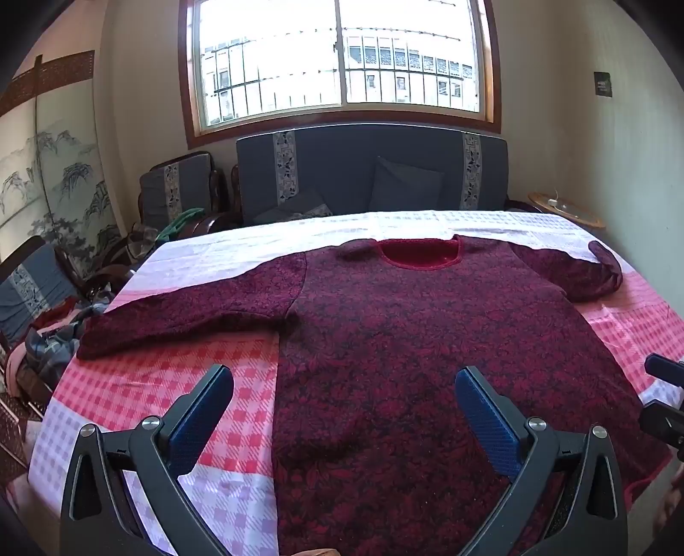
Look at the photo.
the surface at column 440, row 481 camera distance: 14.9 cm.
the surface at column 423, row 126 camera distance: 114.5 cm.
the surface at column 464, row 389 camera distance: 9.9 cm.
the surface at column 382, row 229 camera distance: 56.1 cm.
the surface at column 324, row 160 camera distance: 125.0 cm.
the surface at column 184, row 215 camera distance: 109.1 cm.
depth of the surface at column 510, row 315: 29.6 cm.
